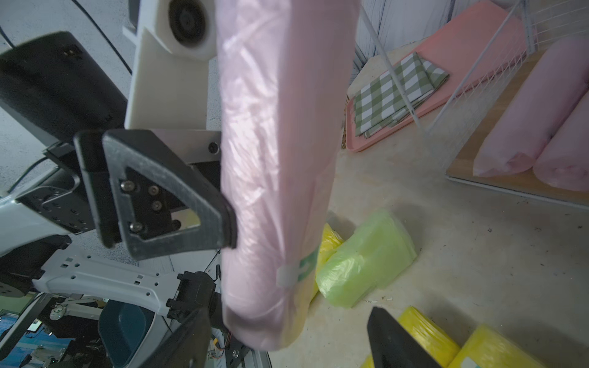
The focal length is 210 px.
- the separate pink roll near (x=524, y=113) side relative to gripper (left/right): right
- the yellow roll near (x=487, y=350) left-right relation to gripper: right
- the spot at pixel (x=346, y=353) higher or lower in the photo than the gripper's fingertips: lower
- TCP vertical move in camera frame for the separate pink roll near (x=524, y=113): up
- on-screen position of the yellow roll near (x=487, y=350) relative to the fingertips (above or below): below
